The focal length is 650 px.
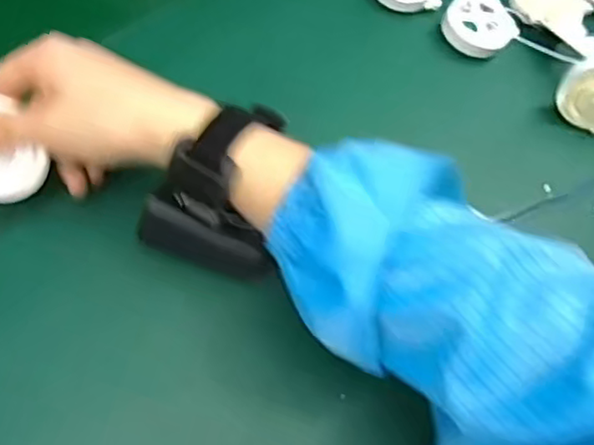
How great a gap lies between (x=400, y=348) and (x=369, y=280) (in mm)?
34

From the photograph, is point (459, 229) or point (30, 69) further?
point (30, 69)

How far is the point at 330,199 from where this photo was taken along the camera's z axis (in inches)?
10.83

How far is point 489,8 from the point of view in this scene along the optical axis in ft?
1.52

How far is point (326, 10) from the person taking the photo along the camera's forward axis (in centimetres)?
48.2

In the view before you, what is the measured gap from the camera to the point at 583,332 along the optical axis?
260mm

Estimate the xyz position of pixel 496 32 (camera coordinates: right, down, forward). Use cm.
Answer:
(13.2, -13.0, 46.0)

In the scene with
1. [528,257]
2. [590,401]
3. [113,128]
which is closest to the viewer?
[590,401]

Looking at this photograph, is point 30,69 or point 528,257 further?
point 30,69

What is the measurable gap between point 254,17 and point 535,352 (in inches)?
12.51

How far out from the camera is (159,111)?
0.31 meters

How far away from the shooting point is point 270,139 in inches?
11.79

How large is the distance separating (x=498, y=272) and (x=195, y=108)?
154 millimetres

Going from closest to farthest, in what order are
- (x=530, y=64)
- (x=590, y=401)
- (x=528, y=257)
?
(x=590, y=401) < (x=528, y=257) < (x=530, y=64)

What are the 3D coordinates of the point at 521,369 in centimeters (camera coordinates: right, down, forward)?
(7.9, 5.2, 26.2)

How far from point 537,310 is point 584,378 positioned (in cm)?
2.7

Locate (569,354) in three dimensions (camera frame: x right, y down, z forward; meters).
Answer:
(0.093, 0.045, 0.258)

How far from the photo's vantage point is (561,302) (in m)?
0.27

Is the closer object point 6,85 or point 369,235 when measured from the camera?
point 369,235

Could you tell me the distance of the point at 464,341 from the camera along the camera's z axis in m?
0.27

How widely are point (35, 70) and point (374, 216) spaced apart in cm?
19.1

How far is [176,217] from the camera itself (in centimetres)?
34.5

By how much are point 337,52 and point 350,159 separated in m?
0.21
